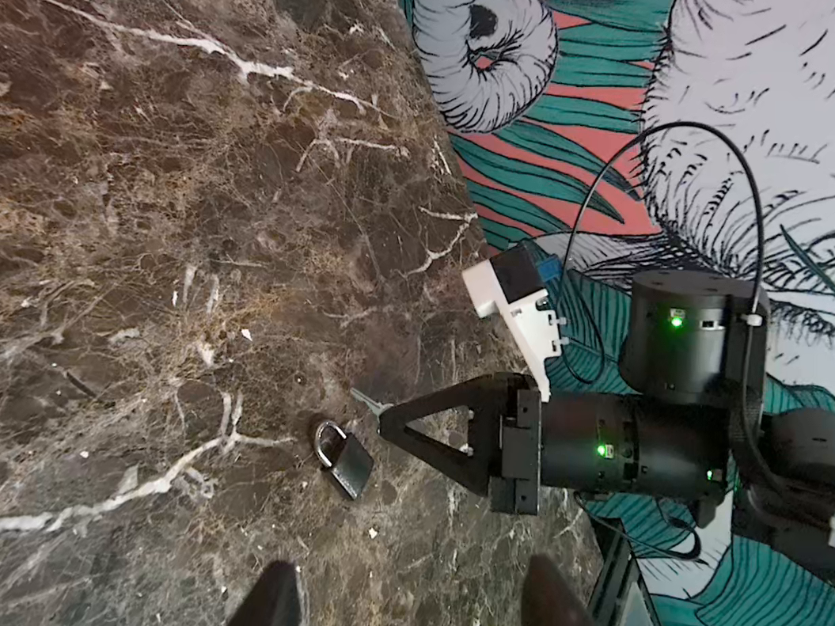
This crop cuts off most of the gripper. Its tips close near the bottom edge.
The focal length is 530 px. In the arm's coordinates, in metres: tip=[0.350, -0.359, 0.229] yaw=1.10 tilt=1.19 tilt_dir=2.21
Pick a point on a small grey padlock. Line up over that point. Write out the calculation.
Small grey padlock: pixel (347, 460)
Where the gripper would land: (3, 603)
Gap right in the picture: about 0.170 m
Gap up in the picture: about 0.078 m
Picture right, in the arm's axes = (cos(yaw), sin(yaw)) = (cos(1.10), sin(1.10)) = (0.454, 0.891)
Picture up, in the arm's axes = (-sin(yaw), cos(yaw)) = (-0.891, 0.454)
Move = gap right * picture right + gap up * picture up = 0.170 * (0.454, 0.891) + 0.078 * (-0.891, 0.454) = (0.008, 0.187) m
Goal = tip + move = (0.350, -0.359) + (0.008, 0.187) = (0.358, -0.172) m
Length of the move = sqrt(0.008^2 + 0.187^2) = 0.187 m
Lined up before the move (within 0.02 m)? 0.187 >= 0.02, so no
